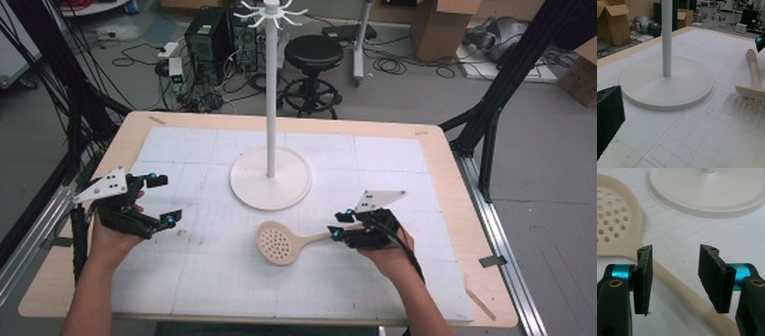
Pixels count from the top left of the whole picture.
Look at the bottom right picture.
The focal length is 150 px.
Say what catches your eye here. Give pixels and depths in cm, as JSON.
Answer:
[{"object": "handle", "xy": [677, 283], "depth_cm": 16.0}]

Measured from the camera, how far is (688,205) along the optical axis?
0.21 m

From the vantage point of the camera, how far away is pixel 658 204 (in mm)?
231

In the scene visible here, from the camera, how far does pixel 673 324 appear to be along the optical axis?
0.14 metres

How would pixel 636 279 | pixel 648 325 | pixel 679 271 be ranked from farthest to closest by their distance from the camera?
1. pixel 679 271
2. pixel 648 325
3. pixel 636 279

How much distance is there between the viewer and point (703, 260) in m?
0.10

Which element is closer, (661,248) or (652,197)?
(661,248)

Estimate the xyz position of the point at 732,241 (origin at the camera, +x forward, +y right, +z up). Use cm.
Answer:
(19.7, 6.2, 1.3)

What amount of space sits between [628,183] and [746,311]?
267 mm

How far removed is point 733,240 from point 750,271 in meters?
0.12

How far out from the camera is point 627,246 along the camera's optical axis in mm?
179

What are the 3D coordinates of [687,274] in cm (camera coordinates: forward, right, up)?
(16.8, 0.7, -2.5)

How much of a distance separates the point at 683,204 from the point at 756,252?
0.11 metres

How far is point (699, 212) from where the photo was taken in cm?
21.4

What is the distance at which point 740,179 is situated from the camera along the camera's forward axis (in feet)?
0.83

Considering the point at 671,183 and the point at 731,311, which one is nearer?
the point at 731,311

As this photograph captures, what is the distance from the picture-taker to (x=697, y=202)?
0.22 metres

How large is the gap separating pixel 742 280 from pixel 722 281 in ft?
0.04
